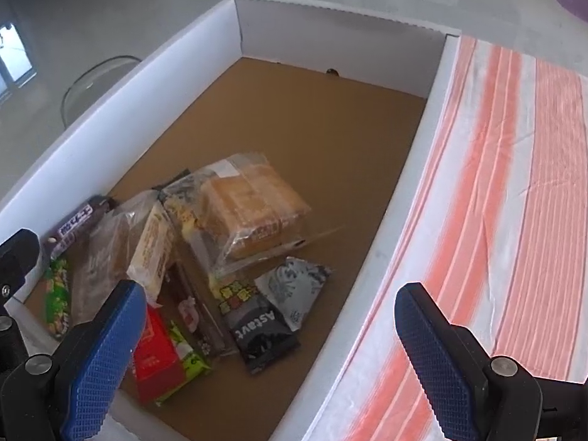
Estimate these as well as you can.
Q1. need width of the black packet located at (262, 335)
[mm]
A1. about 38 mm

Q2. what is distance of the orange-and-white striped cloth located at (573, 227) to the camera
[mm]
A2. about 302 mm

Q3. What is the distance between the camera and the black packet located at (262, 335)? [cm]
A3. about 26.9 cm

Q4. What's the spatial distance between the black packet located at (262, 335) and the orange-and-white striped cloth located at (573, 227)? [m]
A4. about 0.325 m

